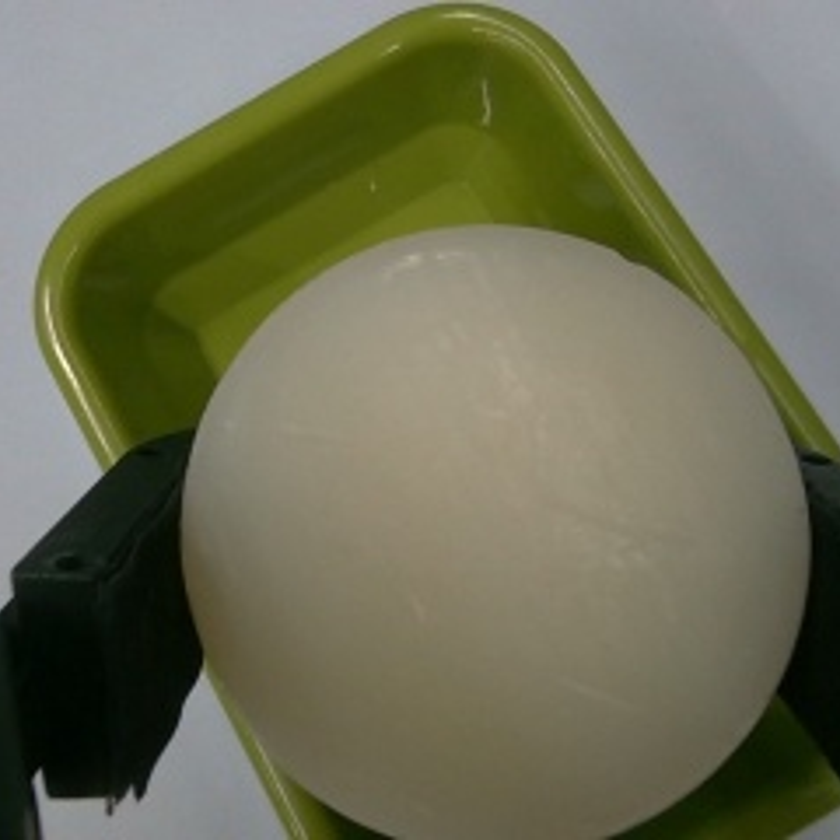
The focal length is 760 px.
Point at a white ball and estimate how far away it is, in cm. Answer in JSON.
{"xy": [495, 512], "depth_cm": 6.6}
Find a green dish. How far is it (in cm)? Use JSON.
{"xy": [442, 127], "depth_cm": 13.6}
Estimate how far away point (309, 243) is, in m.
0.140
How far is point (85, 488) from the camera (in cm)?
14.8
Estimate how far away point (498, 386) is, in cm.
6.7
